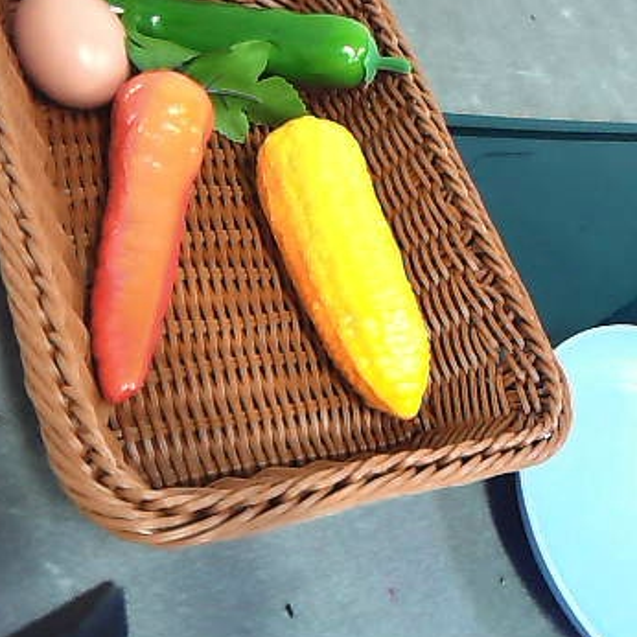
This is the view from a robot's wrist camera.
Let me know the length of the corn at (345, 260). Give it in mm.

About 135 mm, I think.

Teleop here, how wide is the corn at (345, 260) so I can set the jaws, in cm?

4.5 cm wide.

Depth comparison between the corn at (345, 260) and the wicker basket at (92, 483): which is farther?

The more distant is the corn.

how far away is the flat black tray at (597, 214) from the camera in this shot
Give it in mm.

It's 511 mm away.

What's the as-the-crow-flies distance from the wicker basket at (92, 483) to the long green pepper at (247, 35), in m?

It's about 0.234 m.

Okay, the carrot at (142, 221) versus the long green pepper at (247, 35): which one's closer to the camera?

Should be the carrot.

